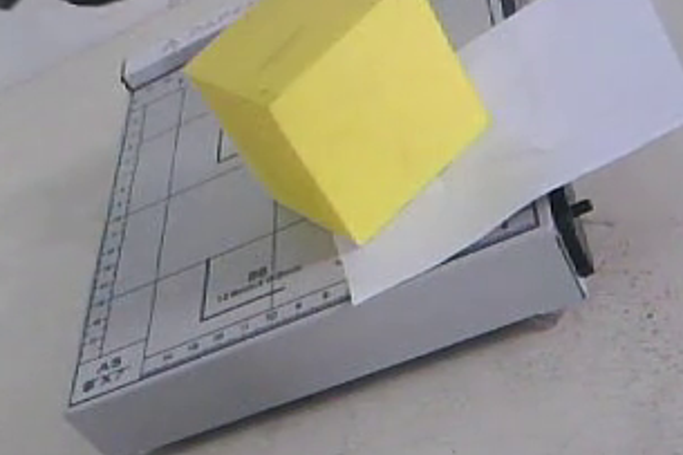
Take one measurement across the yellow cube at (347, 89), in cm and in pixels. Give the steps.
Real size ≈ 7.9 cm
Opposite edges: (255, 172), (433, 14)
Size in the image = √((433 − 255)² + (172 − 14)²) = 238 px
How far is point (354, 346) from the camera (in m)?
0.356
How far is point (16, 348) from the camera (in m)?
0.504
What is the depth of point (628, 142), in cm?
31.8
